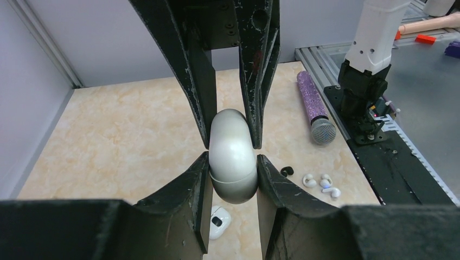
the white earbud @ (x=308, y=182) side relative to gripper (left/right): Right
forward TCP travel left to the white earbud @ (x=308, y=182): 13 centimeters
